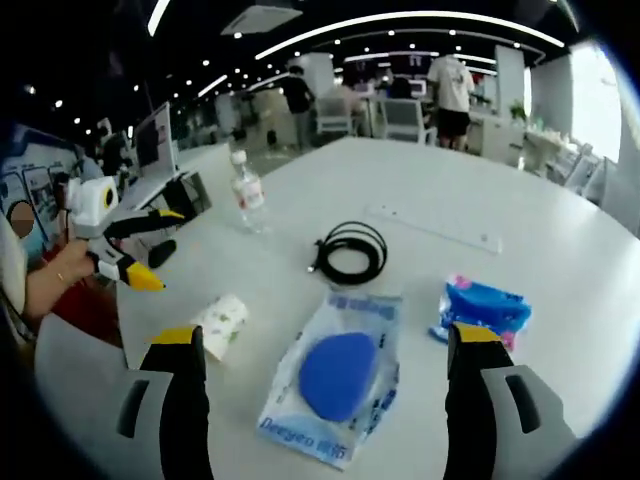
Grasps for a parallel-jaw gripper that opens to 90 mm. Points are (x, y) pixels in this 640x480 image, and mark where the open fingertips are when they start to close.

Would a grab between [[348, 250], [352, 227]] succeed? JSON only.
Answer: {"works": true}

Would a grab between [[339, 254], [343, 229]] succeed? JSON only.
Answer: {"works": true}

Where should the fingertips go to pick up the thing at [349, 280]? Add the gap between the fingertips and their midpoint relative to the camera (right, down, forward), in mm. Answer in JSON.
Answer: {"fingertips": [[329, 287], [336, 264]], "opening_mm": 46, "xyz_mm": [14, 58, 316]}

